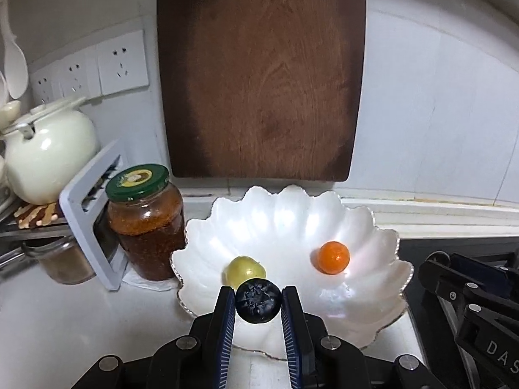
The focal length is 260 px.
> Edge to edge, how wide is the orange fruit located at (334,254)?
Best guess: 43 millimetres.
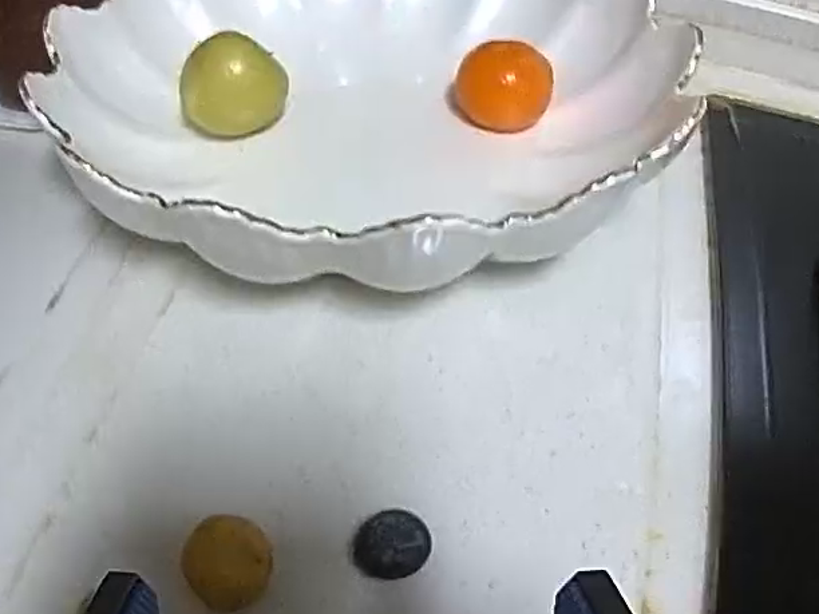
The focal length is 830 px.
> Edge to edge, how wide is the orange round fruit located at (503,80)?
Best guess: 43 millimetres.
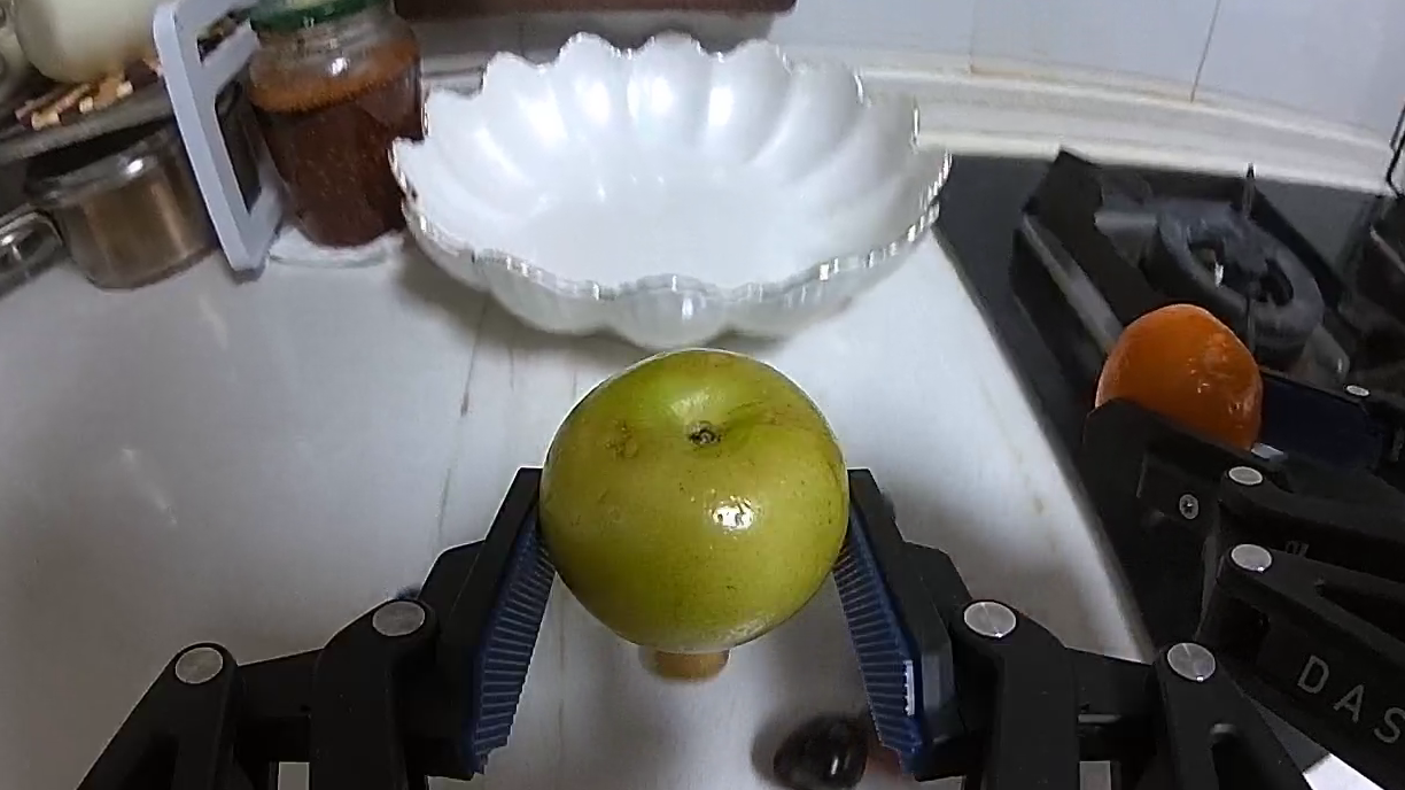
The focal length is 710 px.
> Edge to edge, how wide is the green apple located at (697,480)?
Best guess: 44 millimetres.
